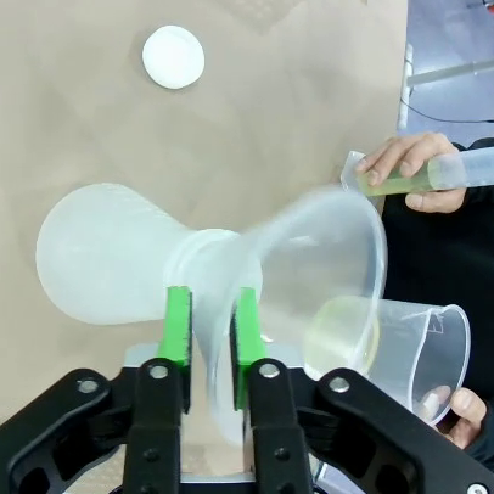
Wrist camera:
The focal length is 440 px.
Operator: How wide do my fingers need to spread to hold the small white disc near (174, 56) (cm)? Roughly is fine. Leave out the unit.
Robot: 6
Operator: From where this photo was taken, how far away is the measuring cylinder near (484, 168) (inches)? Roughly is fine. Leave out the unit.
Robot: 12
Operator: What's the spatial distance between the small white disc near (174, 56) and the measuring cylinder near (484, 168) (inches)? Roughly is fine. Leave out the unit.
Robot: 11
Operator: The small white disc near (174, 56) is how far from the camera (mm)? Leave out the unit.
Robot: 360
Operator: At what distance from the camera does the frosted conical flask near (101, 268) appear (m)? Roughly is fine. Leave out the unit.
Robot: 0.33
